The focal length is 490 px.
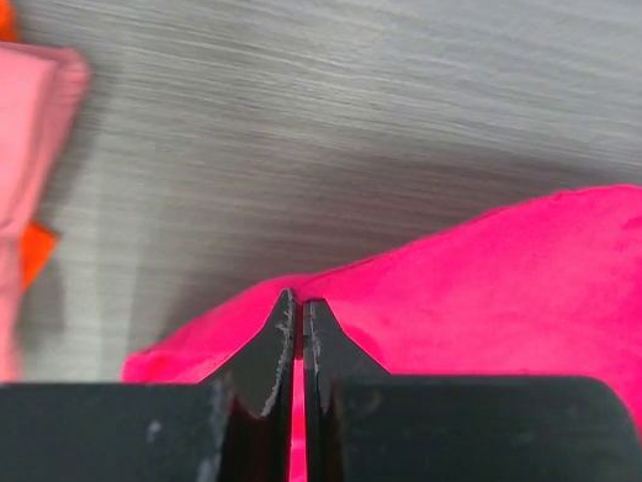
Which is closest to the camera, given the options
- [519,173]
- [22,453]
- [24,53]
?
[22,453]

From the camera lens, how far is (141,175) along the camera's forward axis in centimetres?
30.2

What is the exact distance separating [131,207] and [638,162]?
1.170 ft

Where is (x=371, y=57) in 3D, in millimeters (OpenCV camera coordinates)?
(32, -117, 308)

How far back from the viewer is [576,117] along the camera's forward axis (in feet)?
1.11

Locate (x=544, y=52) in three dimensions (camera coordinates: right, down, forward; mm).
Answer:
(149, -126, 324)

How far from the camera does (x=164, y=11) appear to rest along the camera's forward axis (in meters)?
0.28

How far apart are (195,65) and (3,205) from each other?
0.438 feet

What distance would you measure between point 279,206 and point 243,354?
0.23 metres

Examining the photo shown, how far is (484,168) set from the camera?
0.34 meters

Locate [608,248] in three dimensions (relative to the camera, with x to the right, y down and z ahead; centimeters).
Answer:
(18.9, 0.5, 31.9)

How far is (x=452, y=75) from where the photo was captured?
318 mm

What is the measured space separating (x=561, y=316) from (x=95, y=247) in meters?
0.32

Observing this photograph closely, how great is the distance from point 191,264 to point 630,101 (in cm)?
32.5

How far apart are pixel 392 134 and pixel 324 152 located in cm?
4.7

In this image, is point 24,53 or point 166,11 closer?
point 24,53

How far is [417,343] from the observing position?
0.29 meters

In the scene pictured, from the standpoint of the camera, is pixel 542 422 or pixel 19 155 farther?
pixel 19 155

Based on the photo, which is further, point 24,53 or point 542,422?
point 24,53

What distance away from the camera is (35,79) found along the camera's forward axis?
0.763 feet

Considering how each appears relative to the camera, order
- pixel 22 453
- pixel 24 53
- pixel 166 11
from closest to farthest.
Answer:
1. pixel 22 453
2. pixel 24 53
3. pixel 166 11

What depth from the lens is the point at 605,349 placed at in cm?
34.1

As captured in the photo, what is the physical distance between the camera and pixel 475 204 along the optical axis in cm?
34.0
